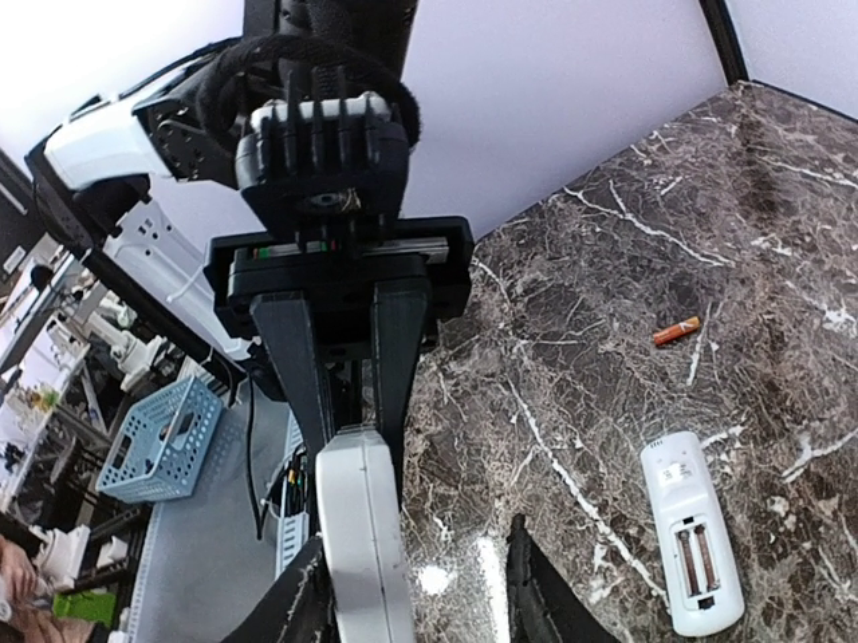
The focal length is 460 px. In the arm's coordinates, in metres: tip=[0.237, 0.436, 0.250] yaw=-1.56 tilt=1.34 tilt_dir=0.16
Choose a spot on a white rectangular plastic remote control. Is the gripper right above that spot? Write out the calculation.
White rectangular plastic remote control: pixel (704, 590)
Where the gripper would land: (417, 555)
Error right in the image ≈ 0.061 m
Error up in the image ≈ 0.012 m, after correcting for the viewing angle (in raw pixels, the point is below the landing spot)
Image right, in the arm's axes = (cos(yaw), sin(yaw)) = (cos(-1.56), sin(-1.56)) = (0.011, -1.000)
Image up, in the arm's axes = (-sin(yaw), cos(yaw)) = (1.000, 0.011)
Move = error right × image right + error up × image up = 0.061 × (0.011, -1.000) + 0.012 × (1.000, 0.011) = (0.013, -0.061) m
New position = tip + move = (0.237, 0.436) + (0.013, -0.061) = (0.250, 0.375) m
Distance to move = √(0.013² + (-0.061)²) = 0.062 m
Lined up (within 0.02 m)? 0.062 ≥ 0.02, so no
